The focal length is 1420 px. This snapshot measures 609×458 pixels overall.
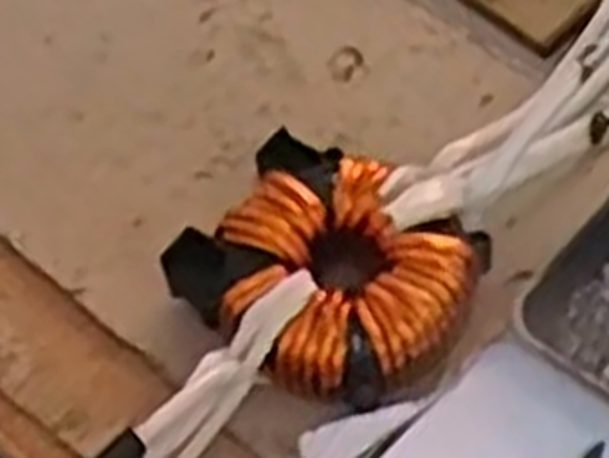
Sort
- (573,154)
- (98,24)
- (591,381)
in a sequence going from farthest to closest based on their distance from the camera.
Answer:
(98,24)
(573,154)
(591,381)

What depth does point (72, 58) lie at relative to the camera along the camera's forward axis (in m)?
0.811

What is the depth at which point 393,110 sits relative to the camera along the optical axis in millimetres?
775

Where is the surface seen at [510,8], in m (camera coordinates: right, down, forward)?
(0.116, -0.124, 0.803)

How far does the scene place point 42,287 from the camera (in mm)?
719

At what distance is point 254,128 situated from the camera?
78.2 cm

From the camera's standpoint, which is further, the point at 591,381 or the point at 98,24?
the point at 98,24

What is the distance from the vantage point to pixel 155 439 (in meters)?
0.599

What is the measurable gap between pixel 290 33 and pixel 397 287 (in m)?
0.218

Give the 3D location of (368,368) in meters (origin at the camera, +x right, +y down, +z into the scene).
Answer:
(0.029, 0.063, 0.640)

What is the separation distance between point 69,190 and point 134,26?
0.124 m

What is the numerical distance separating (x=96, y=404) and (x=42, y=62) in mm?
220

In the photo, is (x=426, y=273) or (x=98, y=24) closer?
(x=426, y=273)

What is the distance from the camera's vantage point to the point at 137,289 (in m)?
0.720

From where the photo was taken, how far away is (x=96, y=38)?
818 mm

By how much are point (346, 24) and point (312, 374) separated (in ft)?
0.827

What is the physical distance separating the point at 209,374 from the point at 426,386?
0.330 ft

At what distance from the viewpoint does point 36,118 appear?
78.1 centimetres

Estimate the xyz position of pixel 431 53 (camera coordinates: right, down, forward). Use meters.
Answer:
(0.071, -0.098, 0.793)

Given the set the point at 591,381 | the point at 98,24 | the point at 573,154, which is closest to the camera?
the point at 591,381

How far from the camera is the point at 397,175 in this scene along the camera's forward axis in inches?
27.05

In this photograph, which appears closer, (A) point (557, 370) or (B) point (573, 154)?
(A) point (557, 370)

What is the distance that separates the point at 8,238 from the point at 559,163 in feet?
0.939
